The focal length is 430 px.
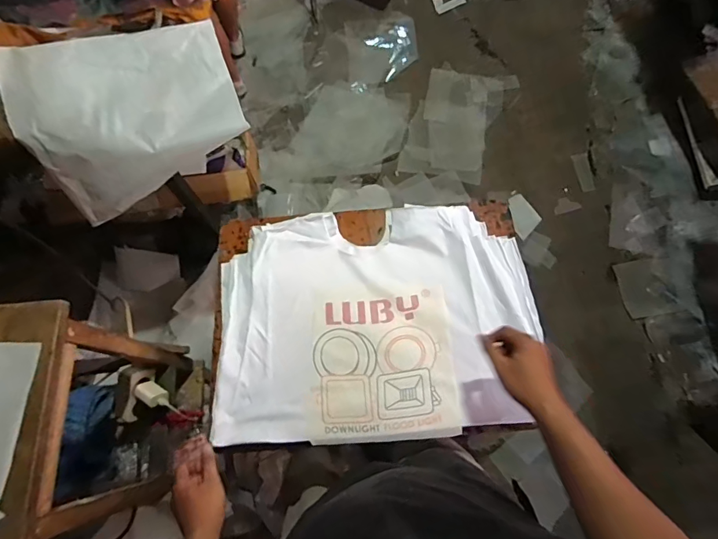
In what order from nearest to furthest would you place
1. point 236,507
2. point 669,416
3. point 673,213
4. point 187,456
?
point 187,456 < point 236,507 < point 669,416 < point 673,213

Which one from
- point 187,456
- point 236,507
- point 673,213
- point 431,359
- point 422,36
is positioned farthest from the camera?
point 422,36

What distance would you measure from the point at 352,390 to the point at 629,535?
424 millimetres

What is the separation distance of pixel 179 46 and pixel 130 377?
0.748 meters

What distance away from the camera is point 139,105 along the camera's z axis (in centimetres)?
98.2

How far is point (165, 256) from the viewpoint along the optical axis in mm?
1625

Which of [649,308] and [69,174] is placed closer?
[69,174]

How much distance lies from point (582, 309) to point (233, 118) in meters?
1.408

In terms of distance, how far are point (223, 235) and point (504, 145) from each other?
1410mm

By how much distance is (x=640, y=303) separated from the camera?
163.5cm

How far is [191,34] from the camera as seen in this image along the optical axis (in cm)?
101.4

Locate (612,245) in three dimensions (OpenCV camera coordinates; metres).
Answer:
(1.001, -0.095, 1.714)

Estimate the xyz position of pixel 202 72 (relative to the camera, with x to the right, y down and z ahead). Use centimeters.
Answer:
(-36.7, -46.4, 102.0)

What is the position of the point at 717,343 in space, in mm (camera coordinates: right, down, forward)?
(1296, 267, 1569)

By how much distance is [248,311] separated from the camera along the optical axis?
81.1cm

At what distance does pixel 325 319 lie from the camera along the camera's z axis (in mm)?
809

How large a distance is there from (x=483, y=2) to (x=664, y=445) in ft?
6.553

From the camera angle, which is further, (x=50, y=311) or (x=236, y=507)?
(x=236, y=507)

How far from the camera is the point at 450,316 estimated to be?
2.641 feet

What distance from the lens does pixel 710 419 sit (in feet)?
5.053

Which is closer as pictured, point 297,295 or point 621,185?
point 297,295

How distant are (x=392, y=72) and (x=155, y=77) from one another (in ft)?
4.087

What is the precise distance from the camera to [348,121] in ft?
5.658
